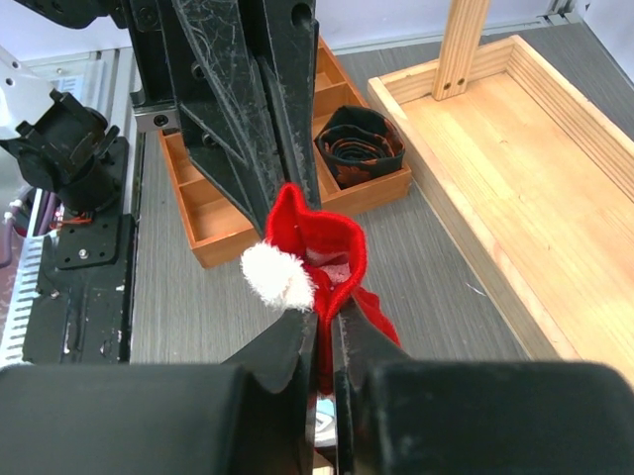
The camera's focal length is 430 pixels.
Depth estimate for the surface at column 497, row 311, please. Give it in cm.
44.5 cm

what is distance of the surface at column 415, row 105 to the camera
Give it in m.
0.600 m

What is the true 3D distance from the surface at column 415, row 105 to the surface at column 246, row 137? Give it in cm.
51.3 cm

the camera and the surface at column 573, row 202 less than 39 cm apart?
no

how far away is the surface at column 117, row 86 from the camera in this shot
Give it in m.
0.668 m

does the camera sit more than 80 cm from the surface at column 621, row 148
no

